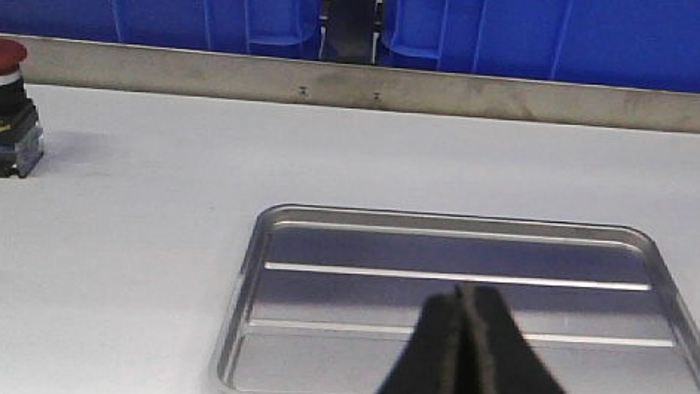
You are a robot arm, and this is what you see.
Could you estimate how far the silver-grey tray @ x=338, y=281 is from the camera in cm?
39.3cm
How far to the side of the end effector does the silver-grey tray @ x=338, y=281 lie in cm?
Left: 6.5cm
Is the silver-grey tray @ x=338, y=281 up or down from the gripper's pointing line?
Down
